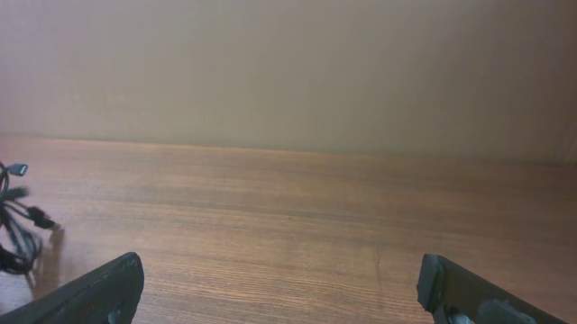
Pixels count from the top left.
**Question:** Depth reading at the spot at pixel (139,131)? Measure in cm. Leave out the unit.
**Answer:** 67.8

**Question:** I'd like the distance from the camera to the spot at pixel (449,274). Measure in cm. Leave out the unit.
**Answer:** 8.1

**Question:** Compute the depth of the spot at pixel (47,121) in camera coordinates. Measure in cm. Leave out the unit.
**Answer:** 69.1

